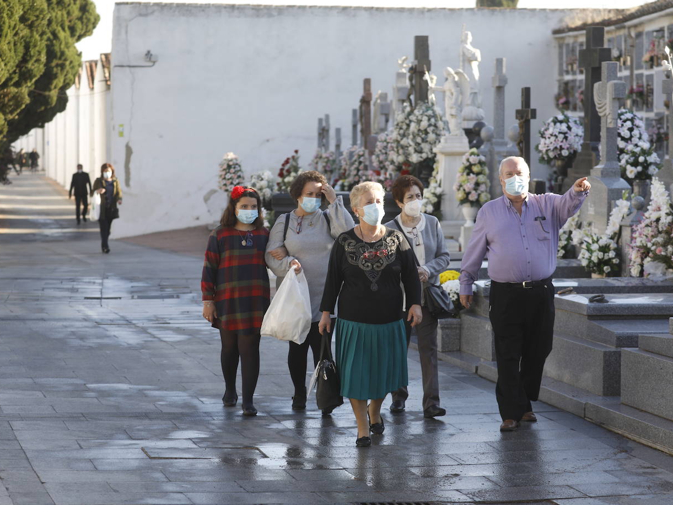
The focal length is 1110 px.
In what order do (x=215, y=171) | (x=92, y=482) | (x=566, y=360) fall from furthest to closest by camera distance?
(x=215, y=171)
(x=566, y=360)
(x=92, y=482)

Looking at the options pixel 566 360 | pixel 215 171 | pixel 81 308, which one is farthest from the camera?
pixel 215 171

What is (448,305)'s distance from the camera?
7559mm

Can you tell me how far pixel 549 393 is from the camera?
7.82 metres

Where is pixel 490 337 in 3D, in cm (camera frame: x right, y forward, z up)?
(126, 910, -70)

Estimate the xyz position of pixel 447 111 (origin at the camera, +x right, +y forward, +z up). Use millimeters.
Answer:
(1925, 19314, 2457)

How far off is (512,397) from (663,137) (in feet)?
57.9

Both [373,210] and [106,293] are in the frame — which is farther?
[106,293]

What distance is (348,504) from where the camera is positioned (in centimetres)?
538

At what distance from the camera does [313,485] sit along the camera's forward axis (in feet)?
18.7

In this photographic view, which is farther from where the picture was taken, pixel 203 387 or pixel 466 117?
pixel 466 117

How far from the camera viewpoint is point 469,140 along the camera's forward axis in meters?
20.7

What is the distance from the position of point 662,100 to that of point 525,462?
20543 mm

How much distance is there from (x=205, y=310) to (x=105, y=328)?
4346 mm

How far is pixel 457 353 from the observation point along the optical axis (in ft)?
31.9

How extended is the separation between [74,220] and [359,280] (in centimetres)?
2968

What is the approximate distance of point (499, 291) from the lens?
22.8ft

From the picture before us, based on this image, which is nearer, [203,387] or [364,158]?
[203,387]

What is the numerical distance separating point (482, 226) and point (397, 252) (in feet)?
2.15

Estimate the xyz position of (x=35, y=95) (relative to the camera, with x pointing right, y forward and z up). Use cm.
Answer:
(-786, 2903, 410)

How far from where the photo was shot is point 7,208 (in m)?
38.9

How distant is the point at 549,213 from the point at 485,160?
11.3m

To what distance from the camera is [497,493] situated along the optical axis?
557cm
